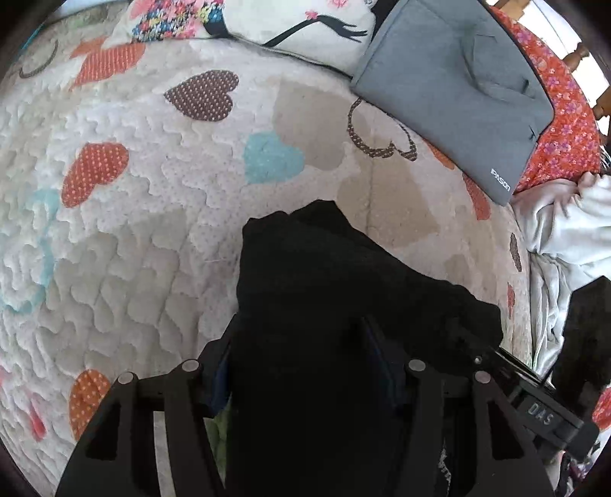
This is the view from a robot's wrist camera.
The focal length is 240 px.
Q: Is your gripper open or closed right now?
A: It's open.
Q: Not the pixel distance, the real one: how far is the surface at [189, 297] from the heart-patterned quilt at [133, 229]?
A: Best guess: 0.059 m.
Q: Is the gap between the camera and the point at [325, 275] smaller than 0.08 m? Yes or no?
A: no
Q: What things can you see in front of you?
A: I can see a bundle of black fabric, a quilt with hearts on it, a grey case, a patterned cushion, some red floral fabric and some pale cloth.
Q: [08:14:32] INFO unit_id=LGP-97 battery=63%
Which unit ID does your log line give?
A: LGP-97
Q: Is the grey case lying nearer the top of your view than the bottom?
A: Yes, it's near the top.
